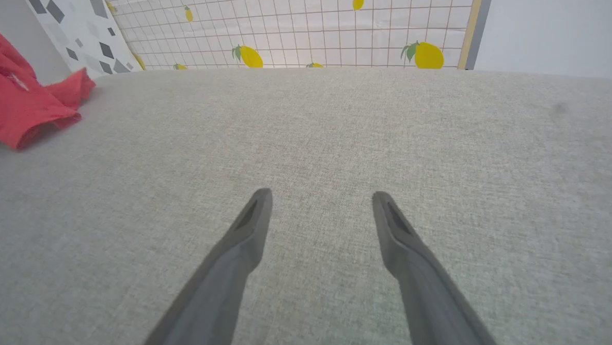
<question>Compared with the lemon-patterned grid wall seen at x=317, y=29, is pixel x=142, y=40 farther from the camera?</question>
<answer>Yes.</answer>
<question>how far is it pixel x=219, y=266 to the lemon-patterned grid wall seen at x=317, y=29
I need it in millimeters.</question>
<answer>841 mm.</answer>
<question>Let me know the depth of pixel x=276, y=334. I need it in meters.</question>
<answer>0.106 m.</answer>
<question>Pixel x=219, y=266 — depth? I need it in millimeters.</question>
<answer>72 mm.</answer>
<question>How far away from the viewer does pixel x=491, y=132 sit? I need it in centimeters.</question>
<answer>17.9 cm.</answer>
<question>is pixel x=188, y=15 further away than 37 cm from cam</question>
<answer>Yes.</answer>
